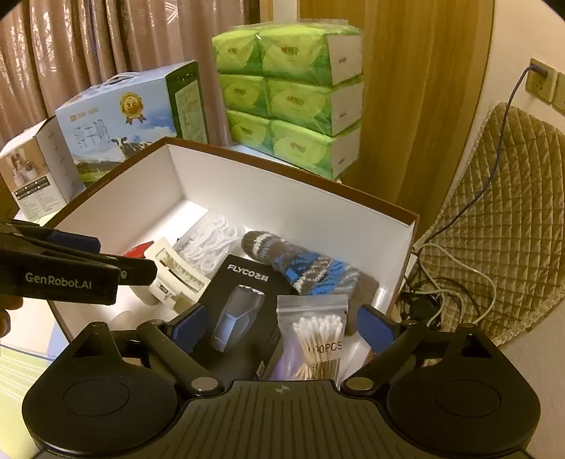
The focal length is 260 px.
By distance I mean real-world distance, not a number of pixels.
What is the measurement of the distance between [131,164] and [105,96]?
162 mm

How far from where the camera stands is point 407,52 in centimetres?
40.7

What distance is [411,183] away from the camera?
687 mm

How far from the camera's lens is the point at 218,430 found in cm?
4.2

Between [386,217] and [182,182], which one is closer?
[386,217]

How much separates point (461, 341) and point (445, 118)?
0.699 metres

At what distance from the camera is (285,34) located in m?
0.286

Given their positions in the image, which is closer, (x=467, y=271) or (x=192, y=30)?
(x=467, y=271)

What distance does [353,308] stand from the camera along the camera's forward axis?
23.1 centimetres

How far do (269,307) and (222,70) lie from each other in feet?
1.456

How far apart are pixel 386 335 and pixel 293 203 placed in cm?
20.0

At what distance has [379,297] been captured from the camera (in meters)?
0.269

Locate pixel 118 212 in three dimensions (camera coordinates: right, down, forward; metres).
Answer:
(-0.224, -0.046, 0.313)

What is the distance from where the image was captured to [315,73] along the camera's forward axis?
30.7 cm

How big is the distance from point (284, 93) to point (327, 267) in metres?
0.290

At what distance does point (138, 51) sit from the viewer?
0.868m

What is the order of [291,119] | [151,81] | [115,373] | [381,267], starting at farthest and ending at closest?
1. [291,119]
2. [151,81]
3. [381,267]
4. [115,373]

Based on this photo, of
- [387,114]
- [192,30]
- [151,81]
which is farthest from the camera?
[192,30]

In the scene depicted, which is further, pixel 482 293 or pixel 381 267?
pixel 482 293

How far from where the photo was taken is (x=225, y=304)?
237 millimetres

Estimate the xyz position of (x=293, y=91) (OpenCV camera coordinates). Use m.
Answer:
(0.018, -0.236, 0.359)

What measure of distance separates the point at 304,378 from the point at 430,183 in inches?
28.74

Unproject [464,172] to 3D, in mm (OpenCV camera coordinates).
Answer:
(481, -192, 557)
